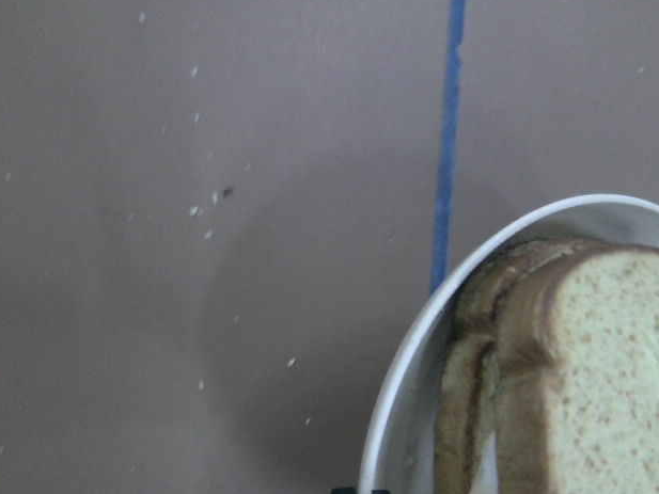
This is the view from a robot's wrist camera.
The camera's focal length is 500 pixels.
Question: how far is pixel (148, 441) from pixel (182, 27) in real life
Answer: Approx. 17.2cm

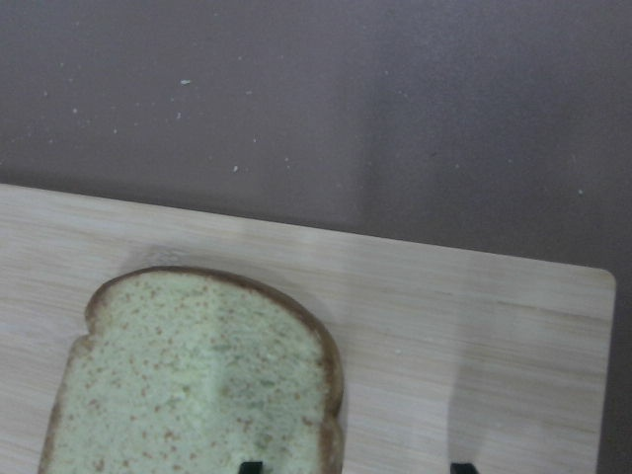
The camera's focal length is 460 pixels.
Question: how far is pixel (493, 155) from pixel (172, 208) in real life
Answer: Approx. 13.7cm

